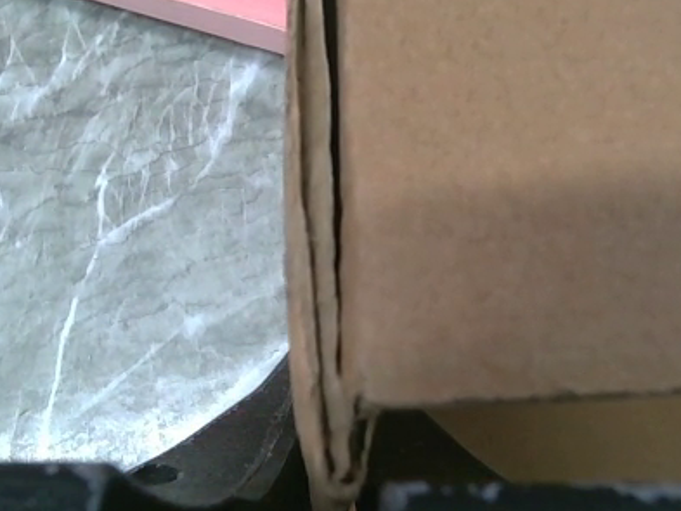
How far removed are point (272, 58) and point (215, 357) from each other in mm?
118

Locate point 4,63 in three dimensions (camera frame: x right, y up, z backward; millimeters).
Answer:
(-128, 73, -264)

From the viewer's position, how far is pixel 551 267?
0.069 metres

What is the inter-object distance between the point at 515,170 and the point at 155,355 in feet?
0.598

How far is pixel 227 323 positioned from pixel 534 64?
17.5cm

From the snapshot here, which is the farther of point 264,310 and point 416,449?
point 264,310

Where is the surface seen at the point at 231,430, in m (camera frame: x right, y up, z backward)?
(-0.015, -0.024, -0.092)

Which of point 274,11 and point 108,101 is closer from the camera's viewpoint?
point 274,11

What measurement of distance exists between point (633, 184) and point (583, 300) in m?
0.014

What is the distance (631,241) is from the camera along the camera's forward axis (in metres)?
0.069

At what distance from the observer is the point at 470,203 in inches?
2.80

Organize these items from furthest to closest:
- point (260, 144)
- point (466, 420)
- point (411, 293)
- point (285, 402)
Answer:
point (260, 144) → point (466, 420) → point (285, 402) → point (411, 293)

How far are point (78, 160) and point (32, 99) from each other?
1.26 inches

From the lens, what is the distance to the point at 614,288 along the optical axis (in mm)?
69

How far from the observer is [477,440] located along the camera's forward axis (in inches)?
8.53

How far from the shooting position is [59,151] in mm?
252

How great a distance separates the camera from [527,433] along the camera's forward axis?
217 mm

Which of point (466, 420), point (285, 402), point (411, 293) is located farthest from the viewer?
point (466, 420)

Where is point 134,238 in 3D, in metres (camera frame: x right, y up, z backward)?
(-0.072, 0.006, -0.242)

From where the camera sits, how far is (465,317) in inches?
2.70

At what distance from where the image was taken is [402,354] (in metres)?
0.068

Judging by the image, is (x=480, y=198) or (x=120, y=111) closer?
(x=480, y=198)
